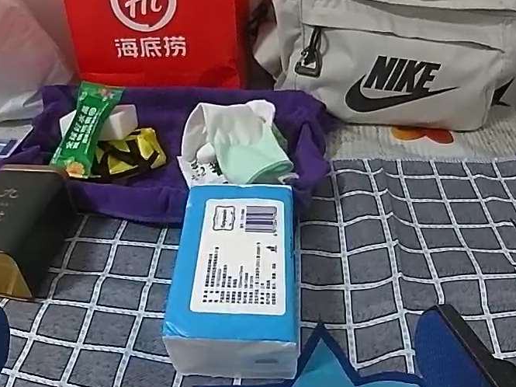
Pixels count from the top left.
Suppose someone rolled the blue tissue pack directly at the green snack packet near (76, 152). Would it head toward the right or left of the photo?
Left.

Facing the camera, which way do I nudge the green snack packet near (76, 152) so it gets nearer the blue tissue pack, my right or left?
Left.

